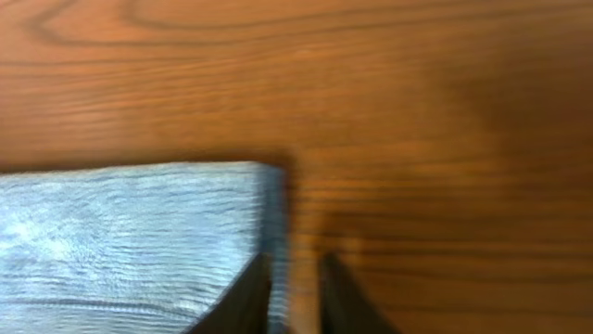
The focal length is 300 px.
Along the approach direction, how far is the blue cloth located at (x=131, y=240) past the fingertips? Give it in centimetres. 3.8 centimetres
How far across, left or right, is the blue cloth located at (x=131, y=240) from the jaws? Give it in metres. 0.075 metres to the left
